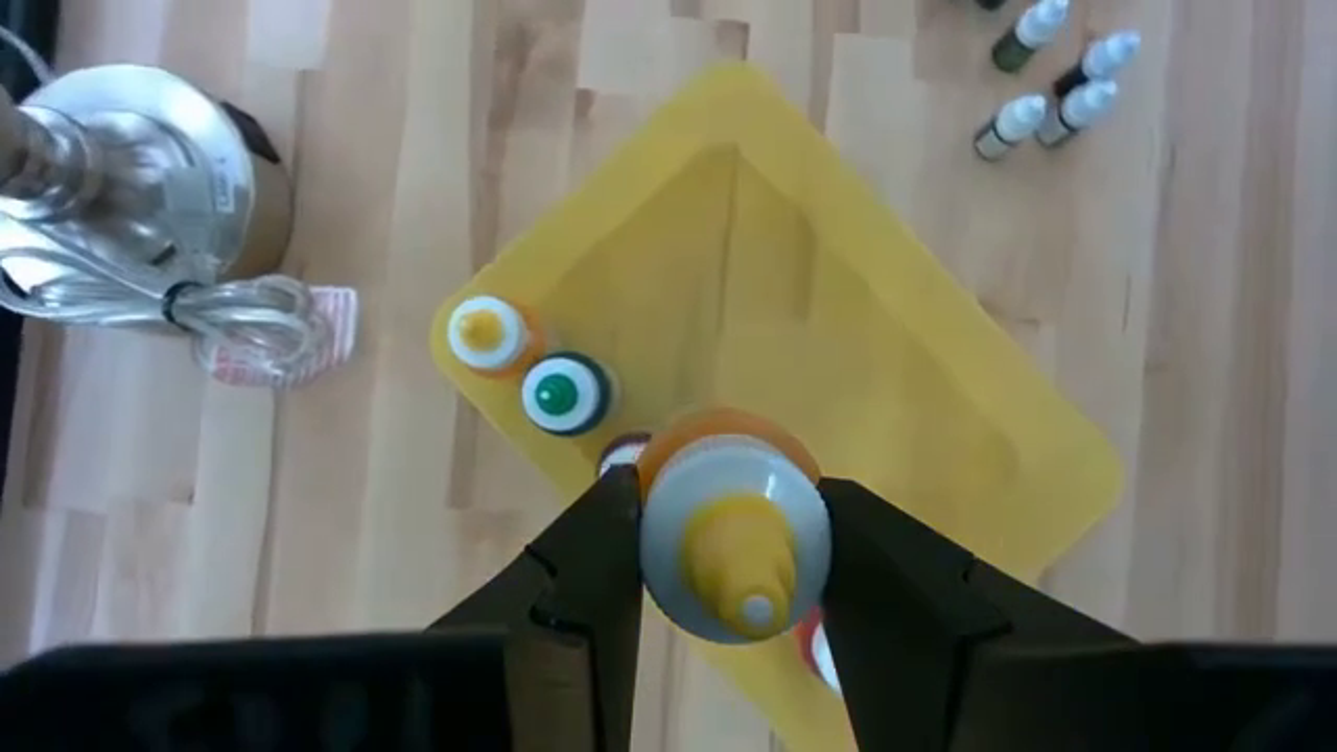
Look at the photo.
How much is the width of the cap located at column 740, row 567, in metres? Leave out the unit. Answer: 0.014
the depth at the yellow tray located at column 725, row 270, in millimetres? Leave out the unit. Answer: 350
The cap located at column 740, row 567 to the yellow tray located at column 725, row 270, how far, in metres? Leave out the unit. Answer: 0.280
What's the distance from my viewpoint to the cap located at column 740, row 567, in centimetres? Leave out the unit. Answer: 8.3
